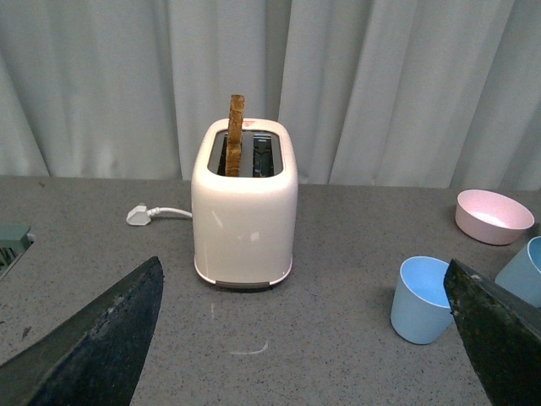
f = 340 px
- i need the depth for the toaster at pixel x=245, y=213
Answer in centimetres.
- Estimated at 38.0 cm.
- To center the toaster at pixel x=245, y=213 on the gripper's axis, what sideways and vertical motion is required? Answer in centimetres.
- Move the gripper 3.7 cm left and 12.9 cm down.
